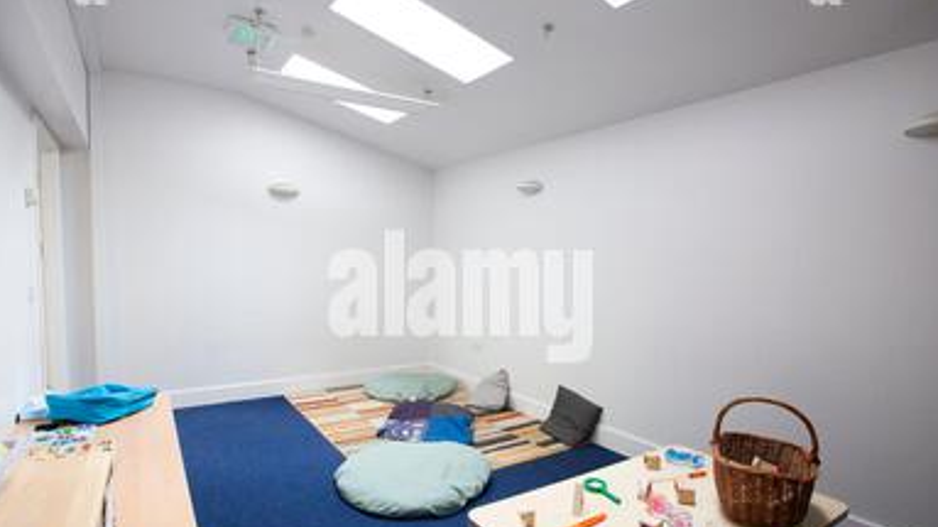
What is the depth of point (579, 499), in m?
1.486
